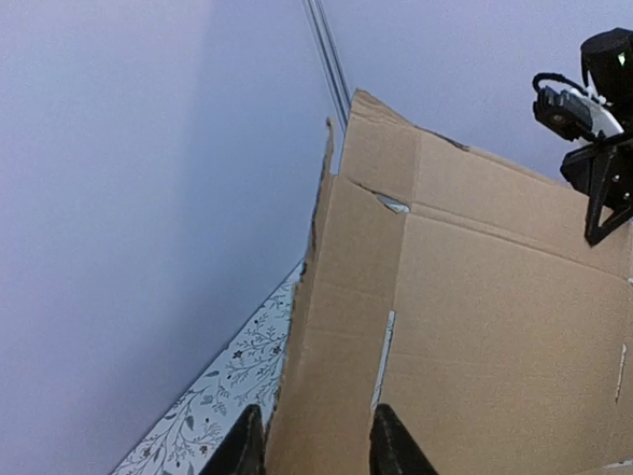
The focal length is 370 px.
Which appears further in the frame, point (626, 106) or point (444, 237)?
point (626, 106)

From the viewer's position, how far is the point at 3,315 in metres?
0.336

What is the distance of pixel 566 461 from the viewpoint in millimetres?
218

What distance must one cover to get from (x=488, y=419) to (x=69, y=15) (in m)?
0.623

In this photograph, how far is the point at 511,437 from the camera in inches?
8.23

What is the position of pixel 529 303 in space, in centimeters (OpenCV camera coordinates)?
(14.9, 4.6, 22.5)

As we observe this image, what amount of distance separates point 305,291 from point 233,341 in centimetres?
51.9

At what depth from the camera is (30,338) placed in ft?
1.202

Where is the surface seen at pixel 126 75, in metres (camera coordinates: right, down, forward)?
(-0.270, -0.228, 0.438)

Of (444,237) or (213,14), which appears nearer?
(444,237)

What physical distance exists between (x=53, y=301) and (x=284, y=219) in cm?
46.6

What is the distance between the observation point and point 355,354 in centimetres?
18.6

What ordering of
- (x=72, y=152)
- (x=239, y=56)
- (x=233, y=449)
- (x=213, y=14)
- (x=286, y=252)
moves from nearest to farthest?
1. (x=233, y=449)
2. (x=72, y=152)
3. (x=213, y=14)
4. (x=239, y=56)
5. (x=286, y=252)

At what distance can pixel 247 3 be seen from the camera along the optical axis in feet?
1.920

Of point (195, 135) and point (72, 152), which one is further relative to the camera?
point (195, 135)

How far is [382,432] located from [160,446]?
0.563 metres

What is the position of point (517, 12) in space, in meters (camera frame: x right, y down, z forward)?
(0.368, -0.411, 0.515)

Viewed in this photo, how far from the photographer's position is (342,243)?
0.620 feet

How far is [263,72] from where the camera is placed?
0.645 meters

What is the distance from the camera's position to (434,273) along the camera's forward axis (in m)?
0.209

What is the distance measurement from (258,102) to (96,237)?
37.9 cm

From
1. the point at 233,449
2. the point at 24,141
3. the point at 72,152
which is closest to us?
the point at 233,449

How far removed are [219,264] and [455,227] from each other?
1.576 feet
